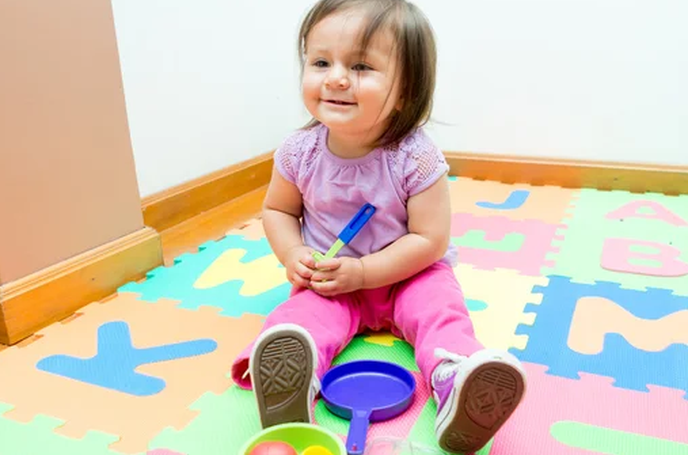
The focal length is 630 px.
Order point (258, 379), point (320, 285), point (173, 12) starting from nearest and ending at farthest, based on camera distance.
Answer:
point (258, 379), point (320, 285), point (173, 12)

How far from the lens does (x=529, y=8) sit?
1537 millimetres

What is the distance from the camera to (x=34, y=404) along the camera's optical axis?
2.43 feet

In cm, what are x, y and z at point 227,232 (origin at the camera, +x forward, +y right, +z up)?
(133, -24, -1)

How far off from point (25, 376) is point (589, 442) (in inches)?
26.3

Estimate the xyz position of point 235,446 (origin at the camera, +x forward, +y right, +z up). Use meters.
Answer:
(0.65, -0.11, -0.22)

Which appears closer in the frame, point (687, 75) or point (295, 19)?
point (687, 75)

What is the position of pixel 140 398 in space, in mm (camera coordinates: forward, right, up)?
(744, -236, -199)

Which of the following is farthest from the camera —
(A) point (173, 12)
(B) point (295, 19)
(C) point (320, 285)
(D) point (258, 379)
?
(B) point (295, 19)

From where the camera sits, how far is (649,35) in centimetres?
145

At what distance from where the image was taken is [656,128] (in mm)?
1508

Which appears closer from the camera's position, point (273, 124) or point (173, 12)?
point (173, 12)

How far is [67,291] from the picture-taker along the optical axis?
3.18 ft

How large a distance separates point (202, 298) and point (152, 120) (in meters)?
0.48

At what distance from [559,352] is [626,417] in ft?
0.48

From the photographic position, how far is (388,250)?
32.9 inches

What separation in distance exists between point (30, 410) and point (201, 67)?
3.00 feet

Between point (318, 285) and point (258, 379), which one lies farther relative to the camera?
point (318, 285)

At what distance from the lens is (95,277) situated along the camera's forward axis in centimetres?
102

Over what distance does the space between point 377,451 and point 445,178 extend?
1.30 ft

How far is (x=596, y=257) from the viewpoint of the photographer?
114 cm

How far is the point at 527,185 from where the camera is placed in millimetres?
1644

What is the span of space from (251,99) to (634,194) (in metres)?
0.99
